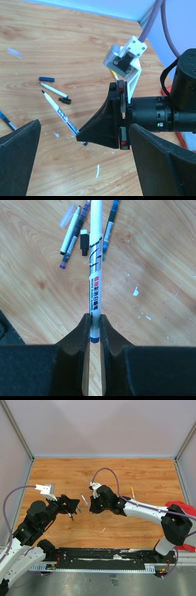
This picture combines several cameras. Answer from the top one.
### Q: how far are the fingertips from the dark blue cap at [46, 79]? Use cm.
roughly 34.2 cm

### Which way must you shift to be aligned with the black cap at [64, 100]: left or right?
left

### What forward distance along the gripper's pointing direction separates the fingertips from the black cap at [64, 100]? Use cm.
roughly 22.0 cm

